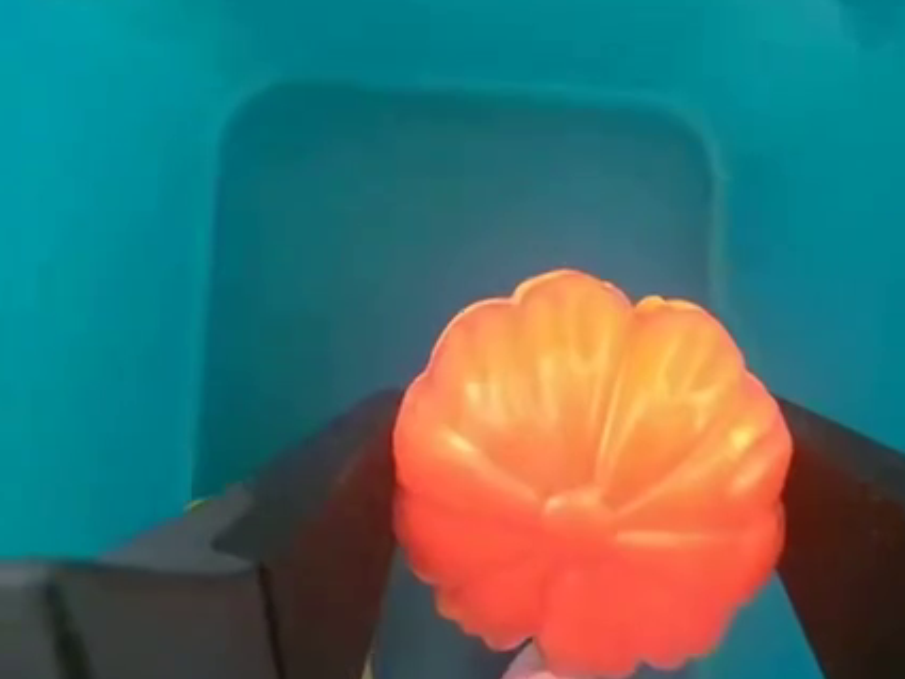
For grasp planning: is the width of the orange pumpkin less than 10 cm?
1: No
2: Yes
2: Yes
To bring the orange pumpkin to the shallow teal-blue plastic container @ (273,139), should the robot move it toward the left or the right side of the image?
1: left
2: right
1: left
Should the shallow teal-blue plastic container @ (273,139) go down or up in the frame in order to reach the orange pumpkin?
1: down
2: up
1: down
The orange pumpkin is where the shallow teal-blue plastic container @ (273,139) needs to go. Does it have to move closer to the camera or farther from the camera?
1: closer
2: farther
1: closer
